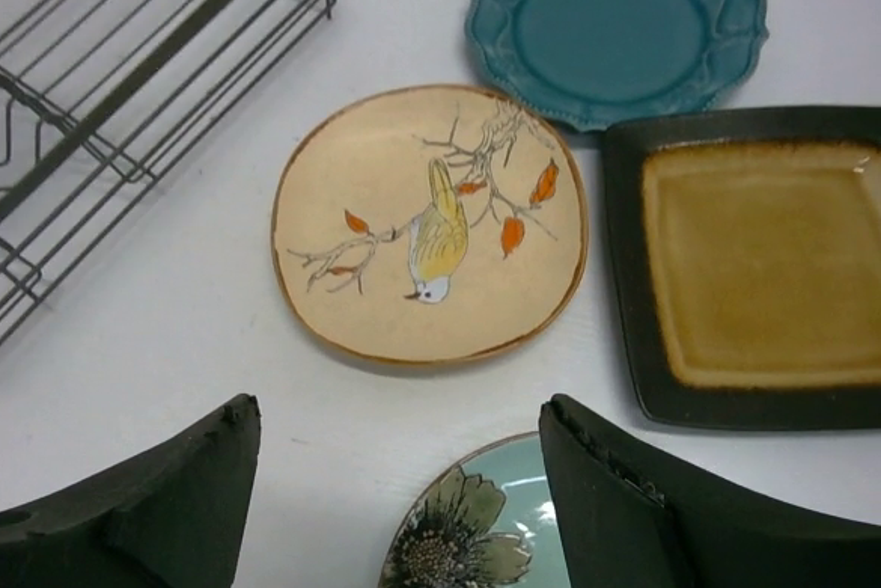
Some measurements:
[request] As pictured, is the aqua plate located at [601, 38] to the right or the left of the gripper fingers?
[reply] right
[request] The cream floral plate located at [431, 211] is where the aqua plate located at [601, 38] has to end up. Which way does it move, left or right?
[reply] left
[request] Considering only the image's vertical axis, to reach the aqua plate located at [601, 38], which way does the cream floral plate located at [431, 211] need to move?
[reply] up
